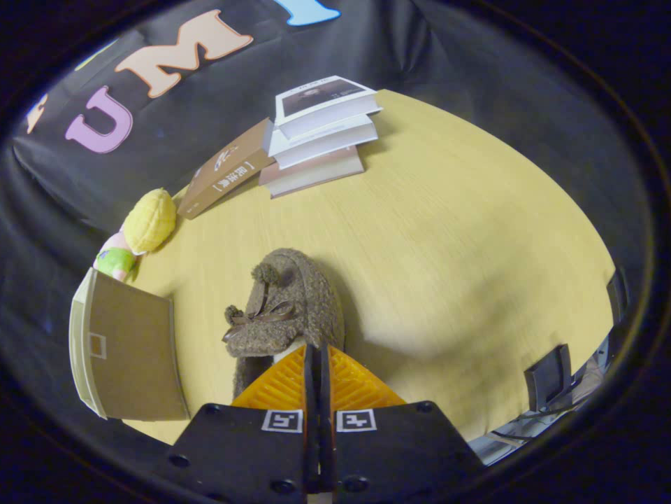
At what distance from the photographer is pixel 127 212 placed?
0.712m

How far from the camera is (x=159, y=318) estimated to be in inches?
11.91

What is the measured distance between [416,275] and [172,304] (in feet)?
1.404

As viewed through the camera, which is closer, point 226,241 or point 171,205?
point 226,241

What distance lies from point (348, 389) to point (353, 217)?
260 millimetres

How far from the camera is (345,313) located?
255 millimetres

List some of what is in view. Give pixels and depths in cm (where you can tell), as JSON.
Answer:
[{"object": "fuzzy brown shoe", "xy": [286, 308]}, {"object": "wooden table", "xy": [461, 245], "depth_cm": 24.9}]

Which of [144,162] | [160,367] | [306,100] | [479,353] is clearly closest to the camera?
[479,353]

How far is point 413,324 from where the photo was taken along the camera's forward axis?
0.739ft

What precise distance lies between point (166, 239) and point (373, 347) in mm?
561

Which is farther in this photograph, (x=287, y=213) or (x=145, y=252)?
(x=145, y=252)

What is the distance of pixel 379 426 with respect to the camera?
58mm

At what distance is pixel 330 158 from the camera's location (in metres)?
0.327

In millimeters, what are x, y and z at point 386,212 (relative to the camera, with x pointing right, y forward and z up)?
(70, 303, 62)

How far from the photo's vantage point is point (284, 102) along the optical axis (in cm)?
38.1

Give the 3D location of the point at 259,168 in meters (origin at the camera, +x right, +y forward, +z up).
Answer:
(-0.136, 0.378, 0.177)

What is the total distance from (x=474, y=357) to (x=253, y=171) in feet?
1.527

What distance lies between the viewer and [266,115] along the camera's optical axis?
2.050 feet
